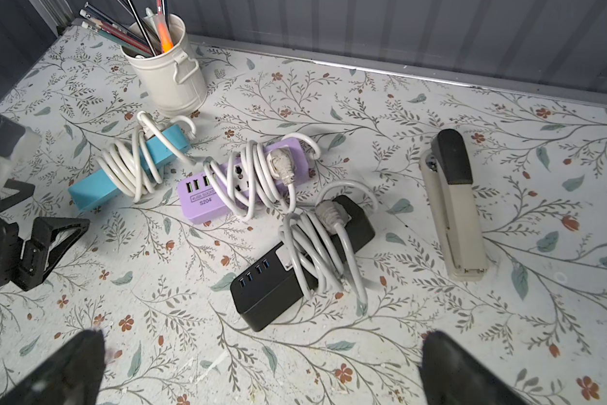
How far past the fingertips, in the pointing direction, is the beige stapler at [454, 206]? It's 0.224 m.
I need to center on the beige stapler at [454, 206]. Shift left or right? right
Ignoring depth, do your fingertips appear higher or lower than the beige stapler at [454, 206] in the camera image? In the camera image, the fingertips appear lower than the beige stapler at [454, 206].
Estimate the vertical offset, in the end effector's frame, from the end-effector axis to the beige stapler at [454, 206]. The gripper should go 0.100 m down.
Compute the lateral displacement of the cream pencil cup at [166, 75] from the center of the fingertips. From here, 0.140 m to the left.
